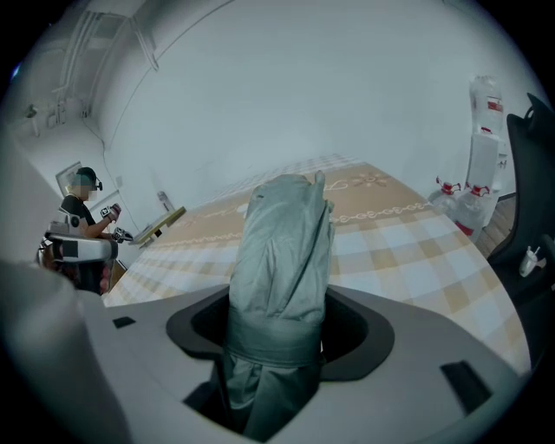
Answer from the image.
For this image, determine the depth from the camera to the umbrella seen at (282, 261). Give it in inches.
3.1

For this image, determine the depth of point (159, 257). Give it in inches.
13.9

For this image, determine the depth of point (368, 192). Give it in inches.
10.2

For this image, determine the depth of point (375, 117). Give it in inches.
21.9

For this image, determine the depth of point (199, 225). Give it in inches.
17.9

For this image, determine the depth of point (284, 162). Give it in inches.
33.4

